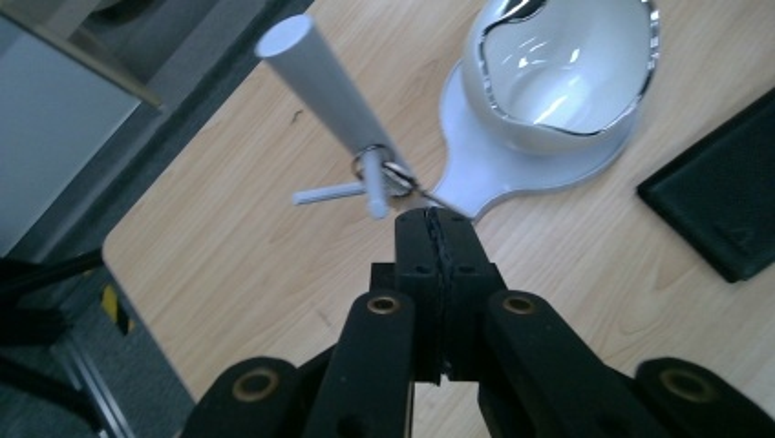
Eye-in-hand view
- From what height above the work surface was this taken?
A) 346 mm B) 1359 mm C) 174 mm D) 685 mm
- A)
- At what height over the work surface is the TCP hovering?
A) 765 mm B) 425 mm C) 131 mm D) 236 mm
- D)
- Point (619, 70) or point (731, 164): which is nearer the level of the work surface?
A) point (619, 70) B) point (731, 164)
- B)
